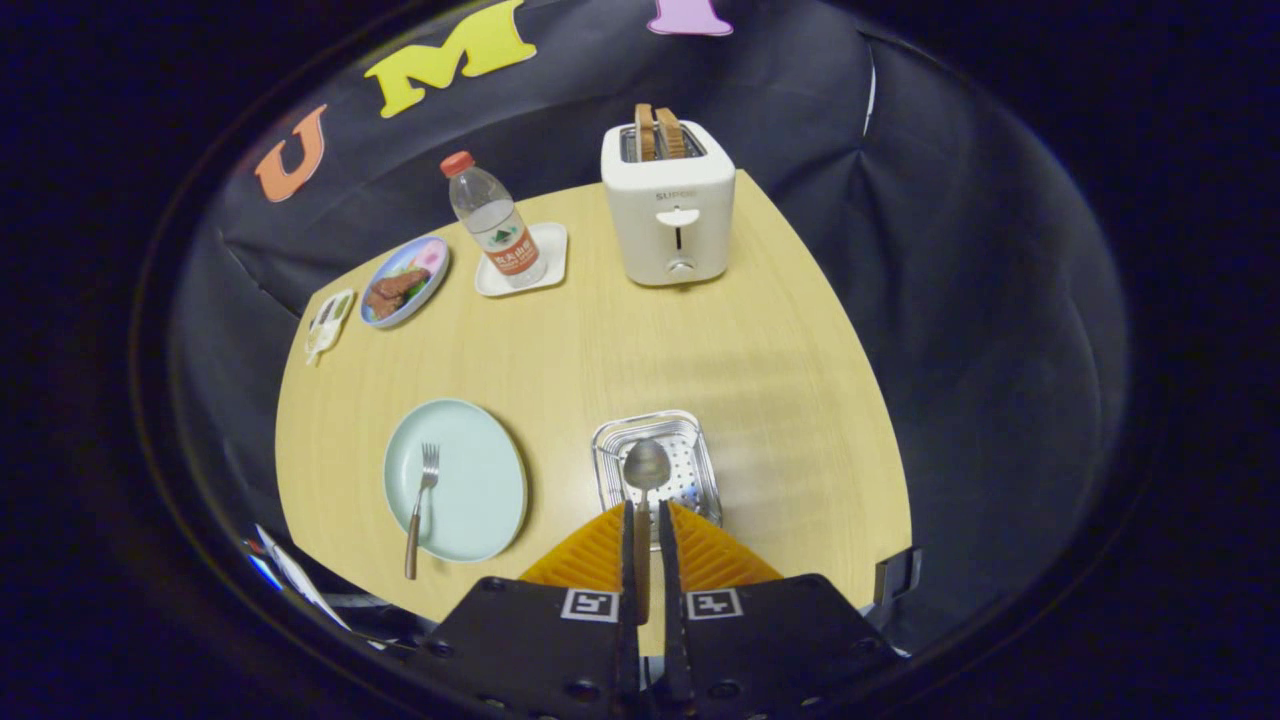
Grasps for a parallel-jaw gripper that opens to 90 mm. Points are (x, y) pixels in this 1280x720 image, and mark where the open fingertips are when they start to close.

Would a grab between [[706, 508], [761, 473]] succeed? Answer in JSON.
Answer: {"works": false, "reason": "slips"}

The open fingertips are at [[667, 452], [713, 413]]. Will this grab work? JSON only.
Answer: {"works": true}

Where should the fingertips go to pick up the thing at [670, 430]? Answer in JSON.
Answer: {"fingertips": [[680, 455], [714, 432]]}

